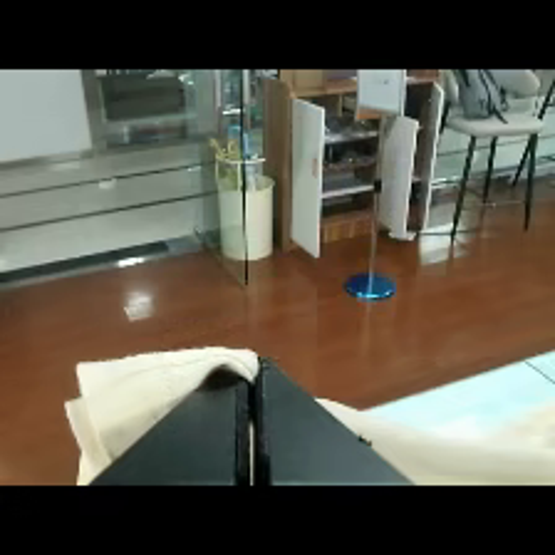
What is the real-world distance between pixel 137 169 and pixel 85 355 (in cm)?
105.2

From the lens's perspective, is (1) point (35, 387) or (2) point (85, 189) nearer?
(1) point (35, 387)

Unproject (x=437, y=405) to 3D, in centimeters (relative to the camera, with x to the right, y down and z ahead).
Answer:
(32.3, 21.3, 107.3)

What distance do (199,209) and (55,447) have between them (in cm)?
160.9

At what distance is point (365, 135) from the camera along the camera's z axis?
2.818 metres

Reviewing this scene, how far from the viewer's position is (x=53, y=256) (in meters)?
2.925

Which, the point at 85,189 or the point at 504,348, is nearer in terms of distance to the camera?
the point at 504,348

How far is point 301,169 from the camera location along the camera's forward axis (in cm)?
278.5

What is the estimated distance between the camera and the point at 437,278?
2752 millimetres

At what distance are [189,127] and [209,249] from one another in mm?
620

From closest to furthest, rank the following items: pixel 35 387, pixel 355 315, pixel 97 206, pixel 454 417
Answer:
pixel 454 417, pixel 35 387, pixel 355 315, pixel 97 206

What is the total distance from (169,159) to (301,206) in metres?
0.697

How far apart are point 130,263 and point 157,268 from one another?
0.478 feet

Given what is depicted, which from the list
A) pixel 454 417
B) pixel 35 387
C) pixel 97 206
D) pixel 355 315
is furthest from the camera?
pixel 97 206

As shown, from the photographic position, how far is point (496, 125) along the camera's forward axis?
3045 millimetres

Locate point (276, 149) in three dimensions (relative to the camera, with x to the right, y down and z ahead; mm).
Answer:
(87, -666, 2886)

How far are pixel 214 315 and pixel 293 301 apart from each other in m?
0.357

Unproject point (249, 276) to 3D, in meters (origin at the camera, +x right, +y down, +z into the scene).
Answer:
(-0.044, -0.051, 2.813)

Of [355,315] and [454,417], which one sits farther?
[355,315]

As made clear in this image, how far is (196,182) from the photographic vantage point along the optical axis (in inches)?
121.02

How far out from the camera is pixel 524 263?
288.0cm

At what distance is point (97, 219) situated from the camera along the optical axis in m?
2.944

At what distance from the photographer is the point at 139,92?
9.065ft
